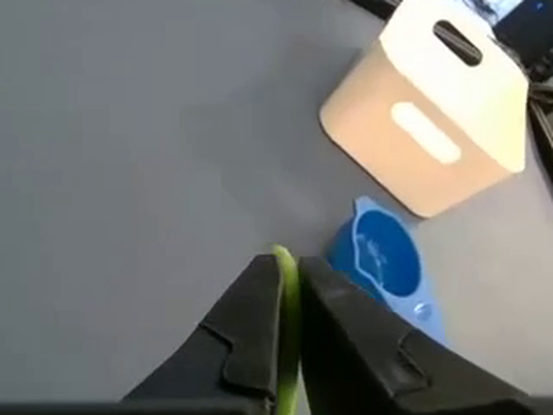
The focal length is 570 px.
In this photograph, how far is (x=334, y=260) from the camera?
346mm

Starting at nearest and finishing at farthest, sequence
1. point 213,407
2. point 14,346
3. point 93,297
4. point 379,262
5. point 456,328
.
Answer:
point 213,407, point 14,346, point 93,297, point 379,262, point 456,328

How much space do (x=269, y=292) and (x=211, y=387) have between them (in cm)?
2.9

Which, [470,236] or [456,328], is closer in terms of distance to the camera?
[456,328]

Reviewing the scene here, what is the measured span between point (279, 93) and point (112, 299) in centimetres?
22.5

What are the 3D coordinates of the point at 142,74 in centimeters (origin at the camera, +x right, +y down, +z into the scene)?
(-8.4, -8.3, 35.1)

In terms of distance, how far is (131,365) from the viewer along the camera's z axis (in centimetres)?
24.8

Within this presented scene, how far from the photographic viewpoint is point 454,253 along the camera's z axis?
45.2cm

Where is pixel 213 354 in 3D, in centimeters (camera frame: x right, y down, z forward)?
(-0.8, 1.8, 6.8)

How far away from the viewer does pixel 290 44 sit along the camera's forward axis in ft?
1.563

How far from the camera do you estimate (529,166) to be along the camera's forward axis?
2.098 feet

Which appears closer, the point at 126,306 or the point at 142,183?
the point at 126,306

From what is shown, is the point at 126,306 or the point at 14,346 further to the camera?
the point at 126,306

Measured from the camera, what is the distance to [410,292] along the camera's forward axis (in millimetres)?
350

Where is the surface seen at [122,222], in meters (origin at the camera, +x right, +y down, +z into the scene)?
(-0.077, 0.007, 0.284)

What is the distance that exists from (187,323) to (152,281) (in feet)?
0.086

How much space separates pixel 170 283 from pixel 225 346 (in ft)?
0.713

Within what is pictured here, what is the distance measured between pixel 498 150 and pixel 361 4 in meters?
0.280

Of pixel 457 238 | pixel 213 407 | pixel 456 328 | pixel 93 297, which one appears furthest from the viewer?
pixel 457 238

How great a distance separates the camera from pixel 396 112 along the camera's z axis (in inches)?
15.59

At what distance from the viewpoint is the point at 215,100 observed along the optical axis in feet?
1.243

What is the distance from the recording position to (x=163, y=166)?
1.053 ft

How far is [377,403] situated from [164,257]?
0.770 feet
